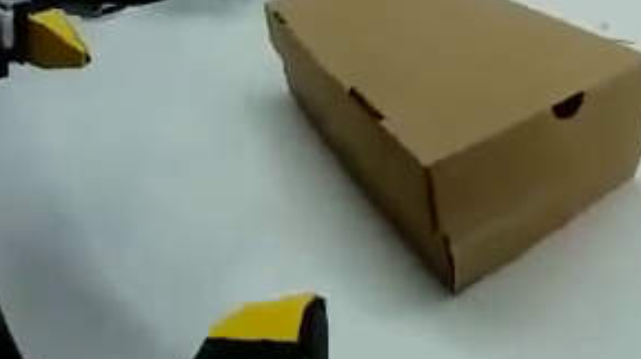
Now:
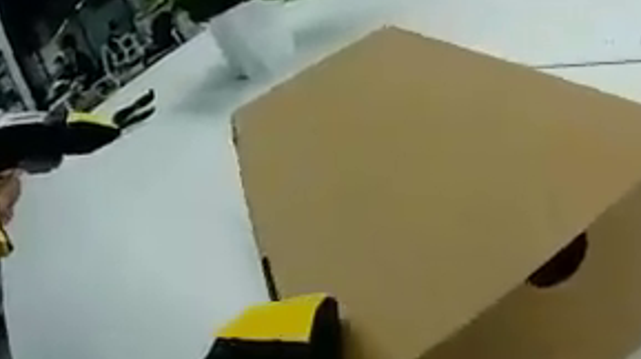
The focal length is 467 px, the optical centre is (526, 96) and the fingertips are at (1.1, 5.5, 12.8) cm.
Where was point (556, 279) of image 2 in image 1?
[565, 115]
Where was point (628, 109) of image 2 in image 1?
[603, 43]
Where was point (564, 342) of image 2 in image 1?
[548, 177]
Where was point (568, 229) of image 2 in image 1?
[571, 91]
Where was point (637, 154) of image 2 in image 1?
[606, 62]
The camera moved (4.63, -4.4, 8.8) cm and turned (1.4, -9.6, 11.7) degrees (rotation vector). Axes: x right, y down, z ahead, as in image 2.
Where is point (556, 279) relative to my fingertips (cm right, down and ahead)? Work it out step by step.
Match in image 1: (565, 115)
Lens distortion: small
With the camera's turn undone = (565, 115) rotated by (-1.4, 9.6, -11.7) degrees = (650, 110)
Disparity in y = 110 - 279 = -169 px
Pixels from centre = 110 - 96 = 14 px
Depth = (focal length · move down - pixels from centre · move ahead) / disparity = (467 · (-4.4) - 14 · 8.8) / (-169) = (-2054.8 - 123.2) / (-169) = -2178 / (-169) = 12.9 cm
Right of the camera ≈ 0.9 cm
Down from the camera ≈ 5.3 cm
From the fingertips = (right, down, depth) - fingertips = (0.9, 5.3, 12.9) - (1.1, 5.5, 12.8) = (-0.2, -0.2, 0.1) cm
If I closed now, would that point be between the fingertips? yes
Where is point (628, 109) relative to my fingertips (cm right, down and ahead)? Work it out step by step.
Match in image 1: (603, 43)
Lens distortion: small
With the camera's turn undone = (603, 43) rotated by (-1.4, 9.6, -11.7) degrees = (674, 29)
Disparity in y = 29 - 109 = -80 px
Pixels from centre = 29 - 96 = -67 px
Depth = (focal length · move down - pixels from centre · move ahead) / disparity = (467 · (-4.4) - (-67) · 8.8) / (-80) = (-2054.8 - (-589.6)) / (-80) = -1465.2 / (-80) = 18.3 cm
Right of the camera = (x - centre x) · depth / focal length = (628 - 526) · 18.3 / 467 = 4.0 cm
Down from the camera = (y - centre y) · depth / focal length = (109 - 96) · 18.3 / 467 = 0.5 cm
From the fingertips = (right, down, depth) - fingertips = (4.0, 0.5, 18.3) - (1.1, 5.5, 12.8) = (2.9, -5.0, 5.5) cm
If I closed now, would that point be between the fingertips? no
